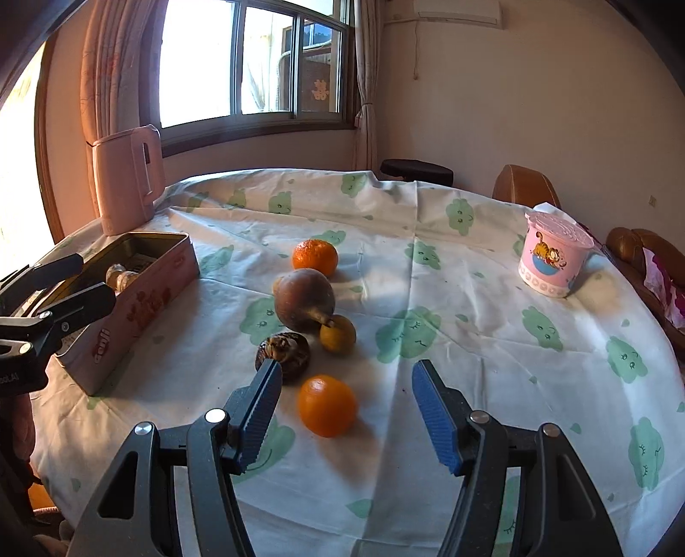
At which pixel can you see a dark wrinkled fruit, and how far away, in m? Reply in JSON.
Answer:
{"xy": [283, 354], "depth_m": 0.162}

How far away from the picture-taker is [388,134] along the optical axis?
2189 millimetres

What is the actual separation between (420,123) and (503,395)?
8.264ft

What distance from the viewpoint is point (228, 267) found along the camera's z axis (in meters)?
0.280

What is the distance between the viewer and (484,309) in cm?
23.4

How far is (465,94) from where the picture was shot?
5.238 ft

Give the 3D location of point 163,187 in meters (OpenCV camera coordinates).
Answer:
(-0.366, -0.217, 0.402)

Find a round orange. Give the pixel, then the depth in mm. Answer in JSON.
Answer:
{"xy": [327, 405], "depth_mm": 130}

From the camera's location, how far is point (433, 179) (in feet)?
5.801

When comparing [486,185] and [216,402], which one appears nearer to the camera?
[216,402]

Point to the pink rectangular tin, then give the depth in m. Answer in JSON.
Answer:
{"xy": [141, 296], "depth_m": 0.188}

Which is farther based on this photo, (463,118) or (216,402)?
(463,118)

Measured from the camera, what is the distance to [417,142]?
209.1cm

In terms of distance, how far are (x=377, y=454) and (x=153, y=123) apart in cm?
143.8

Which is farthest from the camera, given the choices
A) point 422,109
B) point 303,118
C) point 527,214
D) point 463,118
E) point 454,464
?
point 422,109

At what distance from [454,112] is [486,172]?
2.016 ft

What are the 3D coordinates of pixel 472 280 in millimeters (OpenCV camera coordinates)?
(144, -16, 274)

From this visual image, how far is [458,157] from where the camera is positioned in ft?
6.453

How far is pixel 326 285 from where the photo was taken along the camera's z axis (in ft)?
0.626

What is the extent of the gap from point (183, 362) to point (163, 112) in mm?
1402
